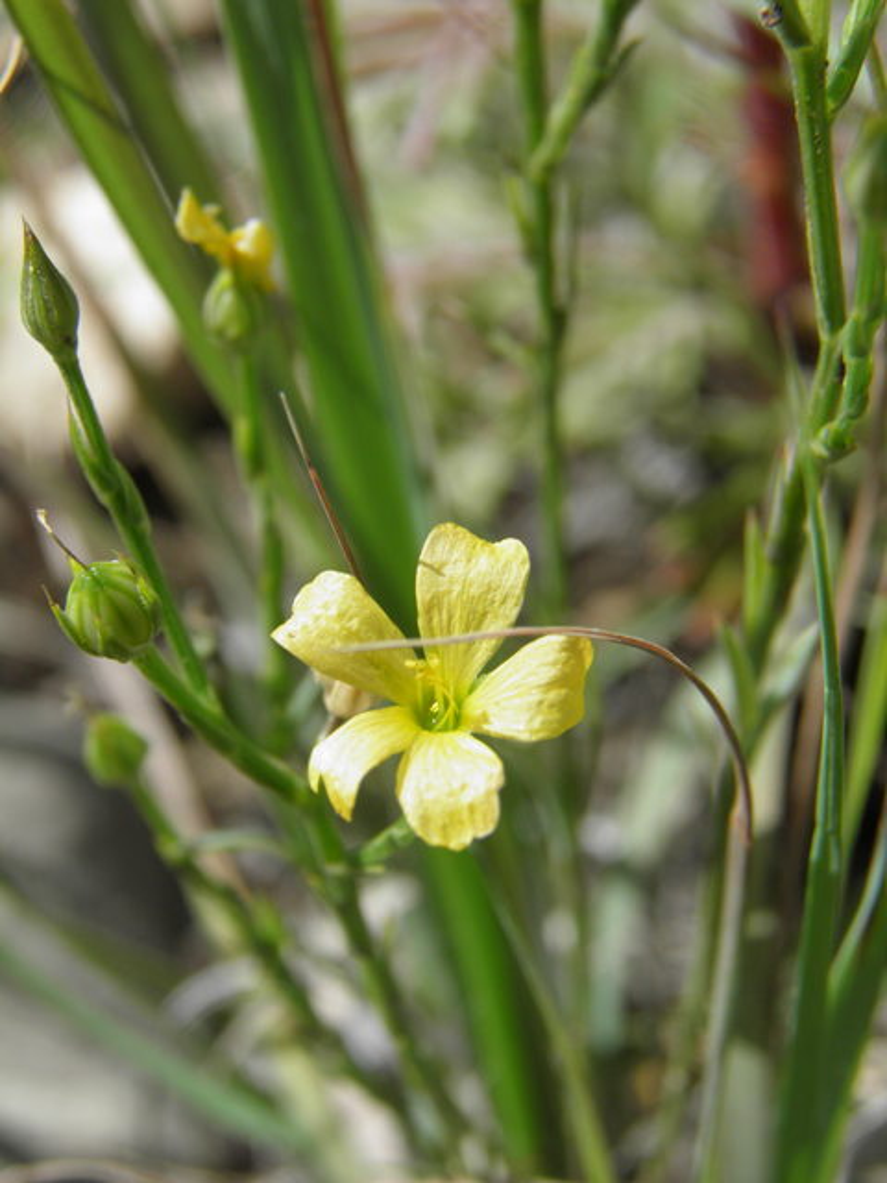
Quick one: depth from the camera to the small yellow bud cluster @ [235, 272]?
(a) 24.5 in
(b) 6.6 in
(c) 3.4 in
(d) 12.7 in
c

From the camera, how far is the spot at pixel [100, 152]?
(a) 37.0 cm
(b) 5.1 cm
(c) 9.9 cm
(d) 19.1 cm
c

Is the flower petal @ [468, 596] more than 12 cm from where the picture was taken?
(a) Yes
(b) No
b

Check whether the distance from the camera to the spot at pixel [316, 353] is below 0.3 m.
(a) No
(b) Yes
b

